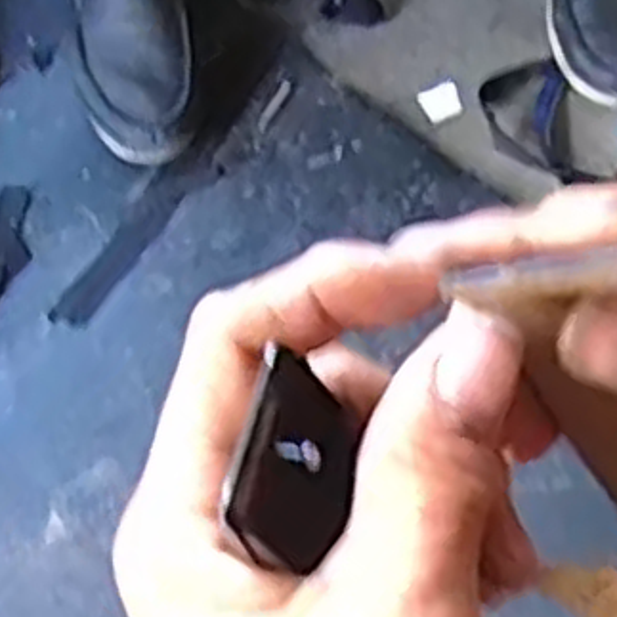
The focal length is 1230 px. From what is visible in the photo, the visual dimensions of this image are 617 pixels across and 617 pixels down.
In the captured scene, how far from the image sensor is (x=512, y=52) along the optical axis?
918mm

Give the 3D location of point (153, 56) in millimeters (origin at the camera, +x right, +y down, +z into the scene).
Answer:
(-109, -178, 860)

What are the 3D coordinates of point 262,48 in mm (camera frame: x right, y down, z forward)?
(-34, -191, 904)

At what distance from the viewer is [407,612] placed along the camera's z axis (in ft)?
0.68

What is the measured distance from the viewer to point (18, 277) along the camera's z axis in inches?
33.12

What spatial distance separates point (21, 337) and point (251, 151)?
209 millimetres

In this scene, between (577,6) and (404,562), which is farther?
(577,6)

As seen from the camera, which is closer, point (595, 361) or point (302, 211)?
point (595, 361)

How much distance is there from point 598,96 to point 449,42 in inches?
4.60

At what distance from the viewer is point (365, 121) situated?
877 mm

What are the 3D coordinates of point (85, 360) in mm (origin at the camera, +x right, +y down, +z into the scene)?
(-148, 34, 806)

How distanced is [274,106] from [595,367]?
2.191 ft

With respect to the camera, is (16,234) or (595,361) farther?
(16,234)

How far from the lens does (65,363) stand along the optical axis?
0.80m

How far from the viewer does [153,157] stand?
85.4 cm

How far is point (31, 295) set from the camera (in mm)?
833

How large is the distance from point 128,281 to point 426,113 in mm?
250

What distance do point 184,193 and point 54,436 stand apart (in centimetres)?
19.9

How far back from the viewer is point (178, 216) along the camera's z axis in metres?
0.86

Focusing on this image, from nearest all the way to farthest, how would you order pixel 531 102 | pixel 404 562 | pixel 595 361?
pixel 404 562 → pixel 595 361 → pixel 531 102

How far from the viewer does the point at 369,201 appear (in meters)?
0.85

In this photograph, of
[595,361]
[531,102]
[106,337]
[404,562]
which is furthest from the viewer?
[531,102]

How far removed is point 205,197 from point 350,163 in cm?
10.5
